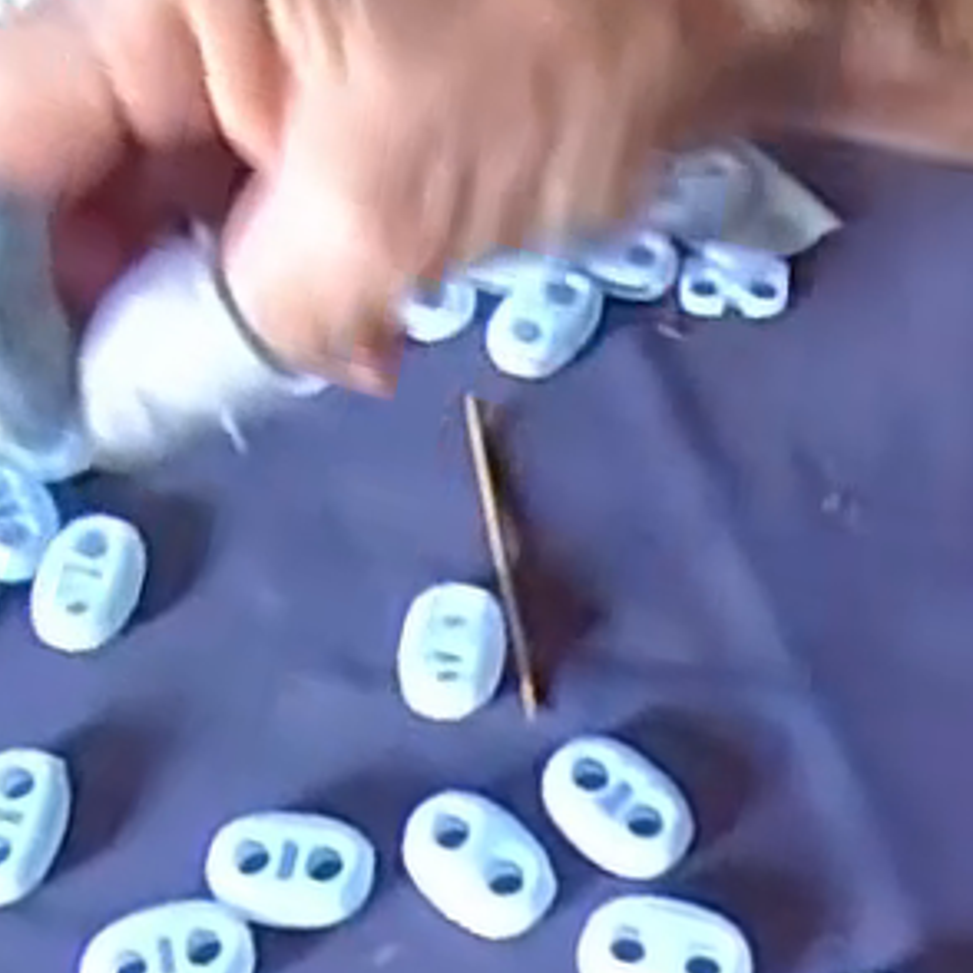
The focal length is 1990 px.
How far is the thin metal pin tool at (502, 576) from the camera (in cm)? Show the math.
Opposite edges: (473, 396), (536, 715)
True span across the line of sight ≈ 5.1 cm
Span in pixels = √((536 - 473)² + (715 - 396)²) = 325 px
Distance from the camera = focal length · true span / span in pixels = 1990 · 5.1 / 325 = 31.2 cm
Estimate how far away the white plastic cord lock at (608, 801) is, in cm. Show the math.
Opposite edges: (551, 754), (681, 863)
True span across the line of sight ≈ 2.4 cm
Span in pixels = √((681 - 551)² + (863 - 754)²) = 170 px
Distance from the camera = focal length · true span / span in pixels = 1990 · 2.4 / 170 = 28.1 cm
